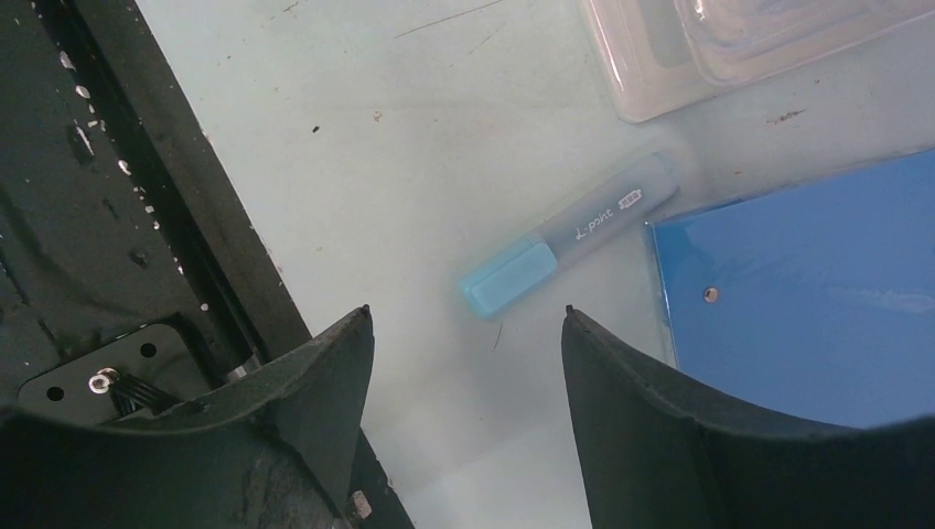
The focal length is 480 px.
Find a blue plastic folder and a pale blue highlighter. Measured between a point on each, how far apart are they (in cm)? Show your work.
Blue plastic folder: at (806, 333), depth ≈ 24.5 cm
Pale blue highlighter: at (641, 187), depth ≈ 22.7 cm
Difference in the image plane ≈ 11.8 cm
Depth difference = 24.5 − 22.7 = 1.8 cm
Distance = √(difference in the image plane² + depth difference²) = √(11.8² + 1.8²) = 11.9 cm
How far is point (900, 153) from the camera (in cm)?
26.1
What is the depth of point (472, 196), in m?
0.226
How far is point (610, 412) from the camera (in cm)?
9.9
